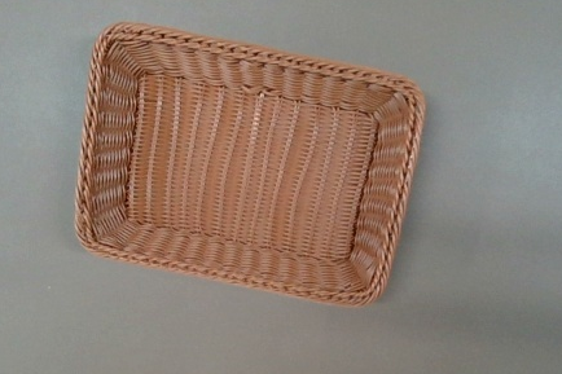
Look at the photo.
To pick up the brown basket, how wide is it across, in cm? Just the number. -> 24.1
